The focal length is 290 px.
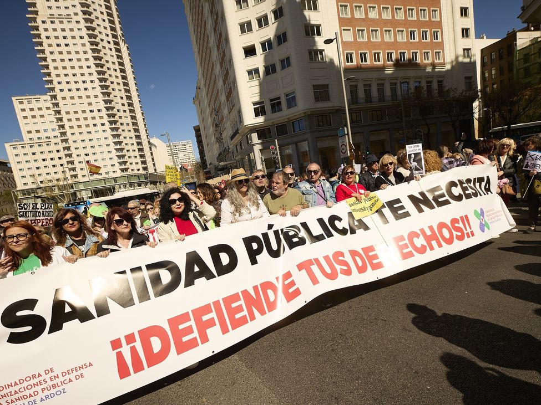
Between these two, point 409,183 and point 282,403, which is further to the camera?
point 409,183

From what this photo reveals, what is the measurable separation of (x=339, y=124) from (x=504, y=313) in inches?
1355

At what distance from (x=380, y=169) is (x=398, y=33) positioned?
39.6m

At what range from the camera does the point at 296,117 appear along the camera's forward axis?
113 ft

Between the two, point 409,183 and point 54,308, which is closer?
point 54,308

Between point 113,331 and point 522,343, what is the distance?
3748 mm

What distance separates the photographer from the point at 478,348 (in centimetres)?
255

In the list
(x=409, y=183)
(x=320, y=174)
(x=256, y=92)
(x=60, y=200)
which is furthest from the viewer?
(x=60, y=200)

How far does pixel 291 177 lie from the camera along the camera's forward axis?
8.44m

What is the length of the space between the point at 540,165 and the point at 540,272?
2.26 m

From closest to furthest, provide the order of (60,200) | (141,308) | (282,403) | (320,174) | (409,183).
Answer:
(282,403), (141,308), (409,183), (320,174), (60,200)

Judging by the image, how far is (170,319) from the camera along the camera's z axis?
301 cm

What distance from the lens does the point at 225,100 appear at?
49042 mm

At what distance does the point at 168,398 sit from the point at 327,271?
2.11 metres

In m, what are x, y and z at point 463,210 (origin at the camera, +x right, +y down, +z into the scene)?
(3.15, 0.13, 4.62)

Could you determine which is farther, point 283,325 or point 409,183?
point 409,183

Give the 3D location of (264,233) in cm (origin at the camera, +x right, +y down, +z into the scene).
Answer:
(-7, 39, 370)

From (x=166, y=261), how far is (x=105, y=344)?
2.93 ft

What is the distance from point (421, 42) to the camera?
3692cm

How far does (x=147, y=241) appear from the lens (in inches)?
156

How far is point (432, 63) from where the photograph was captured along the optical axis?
37.3 m

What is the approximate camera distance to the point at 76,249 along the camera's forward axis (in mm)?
4096

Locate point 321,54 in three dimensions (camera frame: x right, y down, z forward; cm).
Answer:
(596, -1711, 3371)
